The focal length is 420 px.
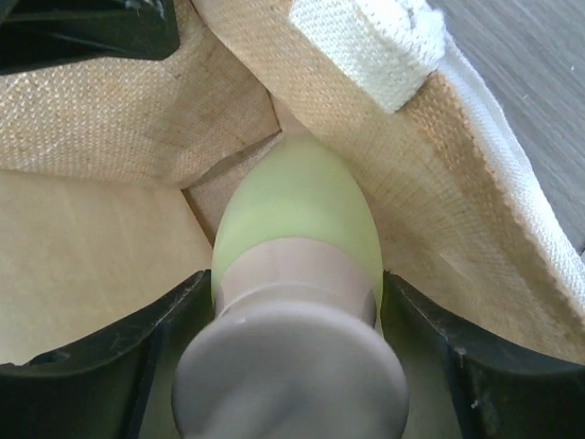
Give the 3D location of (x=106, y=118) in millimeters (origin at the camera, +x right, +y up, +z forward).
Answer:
(-80, 44, 183)

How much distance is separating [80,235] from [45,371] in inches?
6.53

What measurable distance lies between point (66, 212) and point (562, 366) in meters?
0.217

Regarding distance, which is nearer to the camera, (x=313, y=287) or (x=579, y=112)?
(x=313, y=287)

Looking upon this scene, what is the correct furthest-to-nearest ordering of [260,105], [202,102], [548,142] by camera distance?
[548,142] > [260,105] > [202,102]

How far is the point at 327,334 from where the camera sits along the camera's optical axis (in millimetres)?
78

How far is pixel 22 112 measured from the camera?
159 mm

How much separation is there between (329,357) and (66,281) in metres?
0.161

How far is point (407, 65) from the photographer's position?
3.36 inches

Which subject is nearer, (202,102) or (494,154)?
(494,154)

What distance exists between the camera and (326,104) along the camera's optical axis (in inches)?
5.45

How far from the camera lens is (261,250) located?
0.113m

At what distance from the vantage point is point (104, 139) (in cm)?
19.4

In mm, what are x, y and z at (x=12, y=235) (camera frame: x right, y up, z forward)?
(-120, -7, 180)

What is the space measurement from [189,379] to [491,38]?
1.043ft

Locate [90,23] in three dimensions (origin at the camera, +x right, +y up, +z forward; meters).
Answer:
(-0.059, 0.057, 0.125)

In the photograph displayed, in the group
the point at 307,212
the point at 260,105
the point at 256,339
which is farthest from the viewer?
the point at 260,105

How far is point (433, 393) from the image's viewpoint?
0.286ft

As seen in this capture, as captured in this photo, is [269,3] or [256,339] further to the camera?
[269,3]

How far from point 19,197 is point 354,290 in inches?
6.56

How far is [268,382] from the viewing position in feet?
0.260

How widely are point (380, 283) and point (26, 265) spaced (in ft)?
0.493

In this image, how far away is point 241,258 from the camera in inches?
4.62
